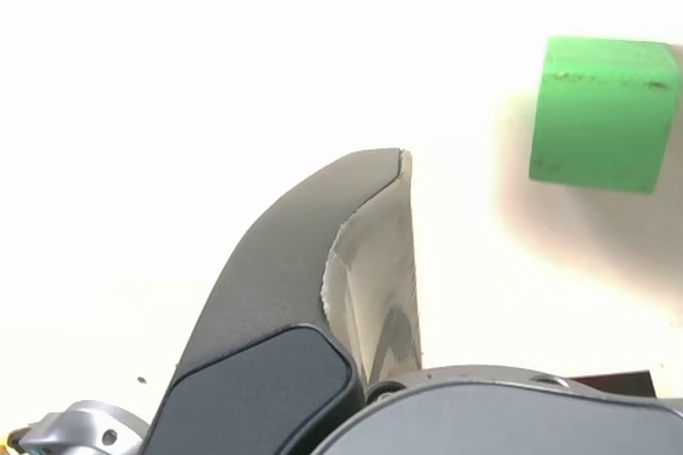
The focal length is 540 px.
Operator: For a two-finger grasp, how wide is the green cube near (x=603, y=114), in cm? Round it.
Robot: about 4 cm
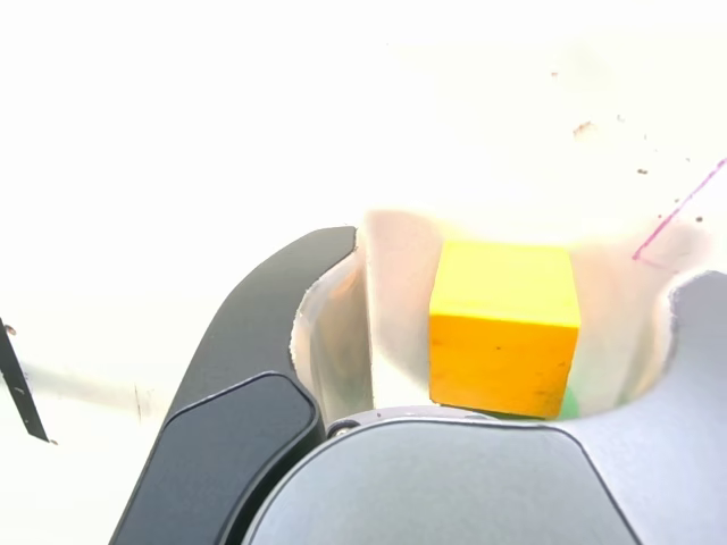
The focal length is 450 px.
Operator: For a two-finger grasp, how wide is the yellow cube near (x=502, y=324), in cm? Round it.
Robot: about 4 cm
